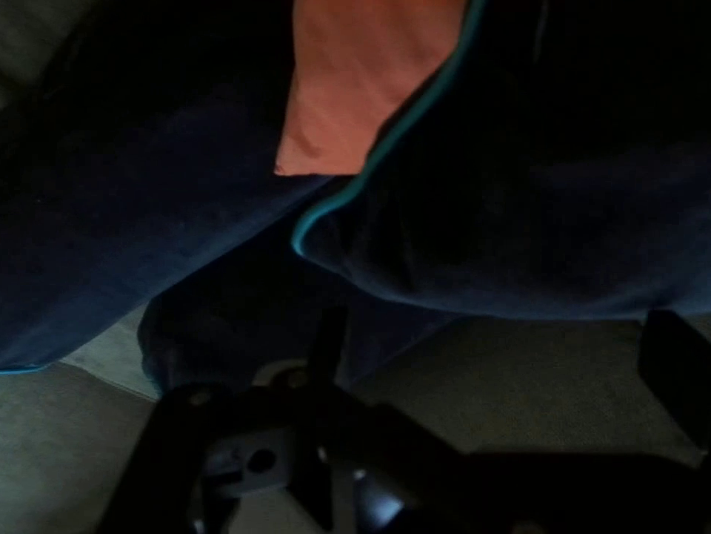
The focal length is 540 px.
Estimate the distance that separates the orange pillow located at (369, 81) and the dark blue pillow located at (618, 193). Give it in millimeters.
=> 164mm
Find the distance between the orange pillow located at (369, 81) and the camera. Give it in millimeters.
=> 259mm
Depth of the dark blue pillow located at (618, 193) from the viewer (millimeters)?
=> 122mm
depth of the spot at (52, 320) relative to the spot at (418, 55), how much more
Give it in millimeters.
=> 159mm
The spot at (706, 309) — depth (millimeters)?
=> 159mm
